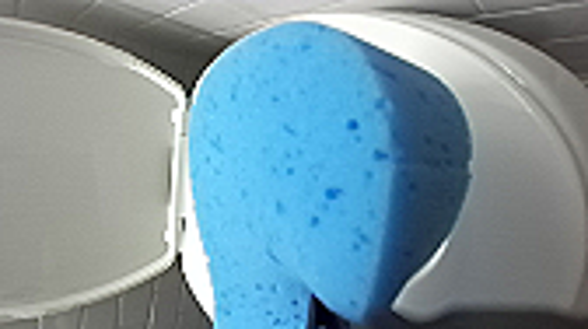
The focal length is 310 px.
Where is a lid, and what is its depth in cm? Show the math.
Pixel: (89, 134)
Edge pixels: (92, 43), (92, 299)
Size in the image = 299 - 43 = 256 px
Real size ≈ 35.3 cm
Depth = focal length * real size / size in the image = 310 * 35.3 / 256 = 42.7 cm
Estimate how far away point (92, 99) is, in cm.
43.2
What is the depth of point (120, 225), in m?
0.46
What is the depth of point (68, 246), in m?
0.42
